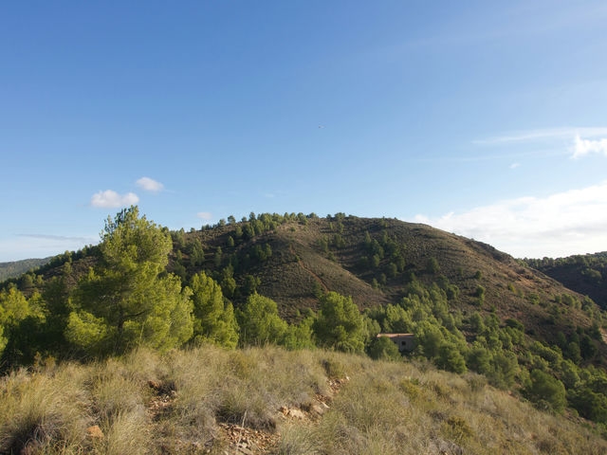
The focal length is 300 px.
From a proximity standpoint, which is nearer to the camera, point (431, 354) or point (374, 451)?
point (374, 451)

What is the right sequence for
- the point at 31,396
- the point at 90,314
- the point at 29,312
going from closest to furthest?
the point at 31,396, the point at 90,314, the point at 29,312

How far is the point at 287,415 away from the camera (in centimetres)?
576

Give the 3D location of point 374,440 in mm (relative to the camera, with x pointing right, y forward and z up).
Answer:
(1172, 4977, -3532)

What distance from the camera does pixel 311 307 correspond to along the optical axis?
5947cm

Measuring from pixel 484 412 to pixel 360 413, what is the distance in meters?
7.34

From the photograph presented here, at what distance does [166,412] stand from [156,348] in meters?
6.23

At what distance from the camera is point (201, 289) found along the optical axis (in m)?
21.5

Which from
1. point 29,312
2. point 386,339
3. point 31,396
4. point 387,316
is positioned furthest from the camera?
point 387,316

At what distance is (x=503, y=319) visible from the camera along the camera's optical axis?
6425 centimetres

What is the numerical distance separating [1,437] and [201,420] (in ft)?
7.45

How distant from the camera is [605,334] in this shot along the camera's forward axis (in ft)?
222

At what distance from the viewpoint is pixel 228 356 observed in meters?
7.99

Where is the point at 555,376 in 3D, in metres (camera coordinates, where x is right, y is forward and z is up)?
(38.82, 46.25, -23.03)

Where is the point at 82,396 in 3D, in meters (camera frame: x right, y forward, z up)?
(-3.34, 4.55, -2.57)

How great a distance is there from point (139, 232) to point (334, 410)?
1011 cm

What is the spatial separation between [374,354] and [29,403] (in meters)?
38.1

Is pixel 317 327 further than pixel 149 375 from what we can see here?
Yes

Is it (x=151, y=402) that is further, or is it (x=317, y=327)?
(x=317, y=327)

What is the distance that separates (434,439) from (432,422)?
1.13 meters

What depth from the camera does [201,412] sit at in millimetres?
4648

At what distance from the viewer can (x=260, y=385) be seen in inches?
244

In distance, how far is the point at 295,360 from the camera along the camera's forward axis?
927 centimetres
